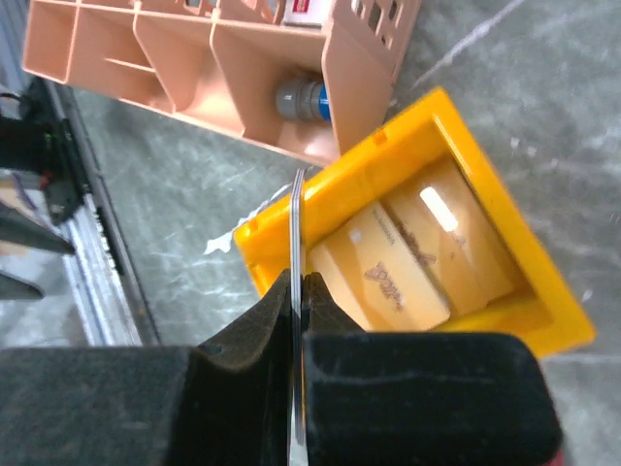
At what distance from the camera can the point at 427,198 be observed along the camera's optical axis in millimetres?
233

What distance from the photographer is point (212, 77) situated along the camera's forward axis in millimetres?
308

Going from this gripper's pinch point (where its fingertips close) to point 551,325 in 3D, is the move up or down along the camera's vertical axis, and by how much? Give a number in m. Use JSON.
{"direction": "down", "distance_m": 0.021}

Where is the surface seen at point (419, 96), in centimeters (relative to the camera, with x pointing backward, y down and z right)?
(-24.9, -8.7, 6.7)

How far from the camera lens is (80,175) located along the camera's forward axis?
46.0 centimetres

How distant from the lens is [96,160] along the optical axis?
45.4 centimetres

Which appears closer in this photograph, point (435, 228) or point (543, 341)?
point (543, 341)

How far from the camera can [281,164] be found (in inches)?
12.09

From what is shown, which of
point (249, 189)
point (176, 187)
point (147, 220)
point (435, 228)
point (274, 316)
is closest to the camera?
point (274, 316)

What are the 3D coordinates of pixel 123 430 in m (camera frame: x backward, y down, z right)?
(-0.029, 0.015, -0.015)

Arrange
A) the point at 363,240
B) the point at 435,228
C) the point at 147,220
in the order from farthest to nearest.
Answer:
the point at 147,220, the point at 363,240, the point at 435,228

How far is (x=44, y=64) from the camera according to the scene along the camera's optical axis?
0.354 metres

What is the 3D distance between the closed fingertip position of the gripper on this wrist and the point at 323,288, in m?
0.029

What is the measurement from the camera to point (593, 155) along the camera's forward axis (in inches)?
7.95

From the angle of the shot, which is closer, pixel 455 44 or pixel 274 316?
pixel 274 316

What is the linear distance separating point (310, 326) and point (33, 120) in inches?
22.18

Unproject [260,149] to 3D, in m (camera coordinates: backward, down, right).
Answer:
(-0.318, -0.067, -0.048)

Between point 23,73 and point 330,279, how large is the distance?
55.3 cm

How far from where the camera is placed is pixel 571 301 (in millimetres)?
144

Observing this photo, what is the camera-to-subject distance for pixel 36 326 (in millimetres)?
555

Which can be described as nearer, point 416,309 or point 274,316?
point 274,316

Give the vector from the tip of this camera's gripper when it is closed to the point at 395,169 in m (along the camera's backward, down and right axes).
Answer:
(-0.063, -0.051, 0.046)

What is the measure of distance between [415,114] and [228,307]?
0.242 meters

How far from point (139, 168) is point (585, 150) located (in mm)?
391

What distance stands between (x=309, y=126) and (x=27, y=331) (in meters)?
0.562

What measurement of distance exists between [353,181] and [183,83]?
189mm

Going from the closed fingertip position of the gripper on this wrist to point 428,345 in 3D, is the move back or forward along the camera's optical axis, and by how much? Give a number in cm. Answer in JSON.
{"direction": "back", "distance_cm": 11.6}
